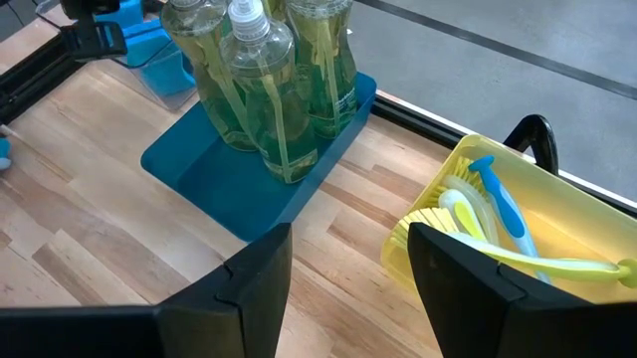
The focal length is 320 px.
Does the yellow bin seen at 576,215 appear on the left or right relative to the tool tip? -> right
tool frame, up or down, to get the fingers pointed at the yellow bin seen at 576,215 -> down
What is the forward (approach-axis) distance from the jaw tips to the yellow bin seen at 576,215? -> about 9 inches
